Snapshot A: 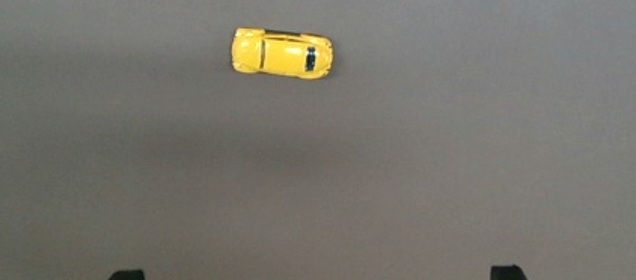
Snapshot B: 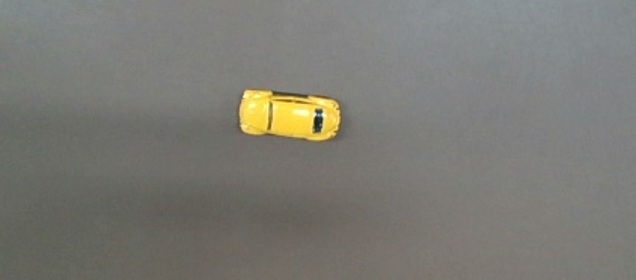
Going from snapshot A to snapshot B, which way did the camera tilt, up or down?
Up

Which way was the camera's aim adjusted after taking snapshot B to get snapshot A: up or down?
Down

